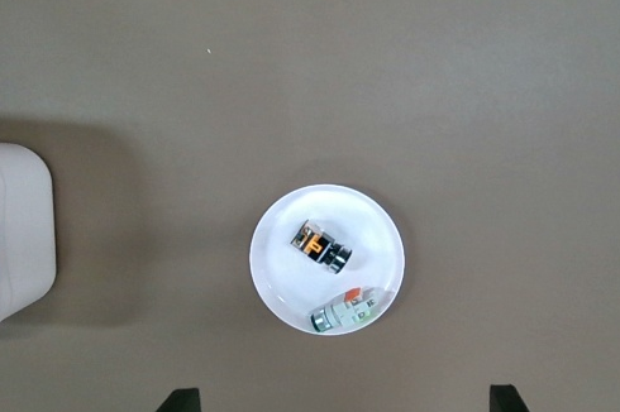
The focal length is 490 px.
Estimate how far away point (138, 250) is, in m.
0.61
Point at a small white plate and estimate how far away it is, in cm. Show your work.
Pixel: (280, 293)
Edge pixels: (249, 260), (405, 260)
Size in pixels = 405 - 249 = 156 px
Real size: about 18.5 cm
Depth = focal length * real size / size in pixels = 490 * 18.5 / 156 = 58.1 cm
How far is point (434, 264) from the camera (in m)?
0.60
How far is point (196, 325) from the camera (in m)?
0.62
